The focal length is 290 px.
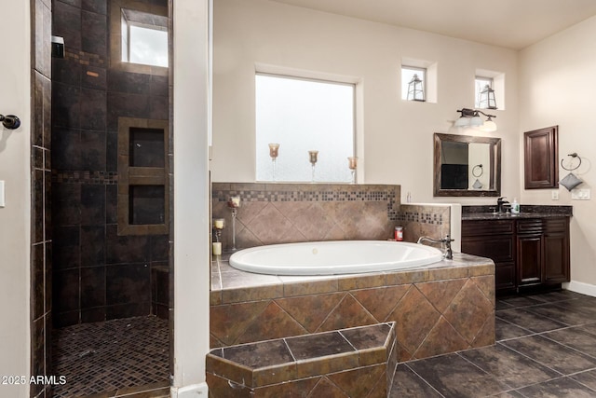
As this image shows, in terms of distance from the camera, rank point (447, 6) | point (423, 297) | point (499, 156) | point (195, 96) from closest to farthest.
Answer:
1. point (195, 96)
2. point (423, 297)
3. point (447, 6)
4. point (499, 156)

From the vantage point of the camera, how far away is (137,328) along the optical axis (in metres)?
2.24

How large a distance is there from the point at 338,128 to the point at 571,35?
2.95 m

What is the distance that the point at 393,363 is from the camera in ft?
5.69

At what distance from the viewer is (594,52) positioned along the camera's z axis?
3197mm

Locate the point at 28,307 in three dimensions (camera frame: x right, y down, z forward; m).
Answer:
(-1.18, 0.47, 1.28)

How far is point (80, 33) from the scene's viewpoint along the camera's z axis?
2305mm

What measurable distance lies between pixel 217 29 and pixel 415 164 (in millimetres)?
2569

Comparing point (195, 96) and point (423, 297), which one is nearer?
point (195, 96)

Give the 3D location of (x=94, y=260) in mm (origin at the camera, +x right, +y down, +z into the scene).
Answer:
(-1647, 498, 2363)

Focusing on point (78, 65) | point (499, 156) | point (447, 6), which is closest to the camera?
point (78, 65)

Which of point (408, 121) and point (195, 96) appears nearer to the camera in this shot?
point (195, 96)

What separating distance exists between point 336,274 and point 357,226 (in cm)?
140

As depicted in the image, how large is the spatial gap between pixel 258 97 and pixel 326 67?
802mm

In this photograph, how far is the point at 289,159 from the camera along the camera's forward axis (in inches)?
124

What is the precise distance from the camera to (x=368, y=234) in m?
3.15

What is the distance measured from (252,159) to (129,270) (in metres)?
1.45

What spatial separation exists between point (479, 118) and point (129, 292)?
13.5 feet

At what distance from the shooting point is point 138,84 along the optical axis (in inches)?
97.1

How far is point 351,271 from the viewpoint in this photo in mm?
1814

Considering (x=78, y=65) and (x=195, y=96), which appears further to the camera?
(x=78, y=65)

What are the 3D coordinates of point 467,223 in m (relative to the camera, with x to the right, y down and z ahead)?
(1.73, 0.25, 2.99)

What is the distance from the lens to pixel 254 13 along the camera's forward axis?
2889mm
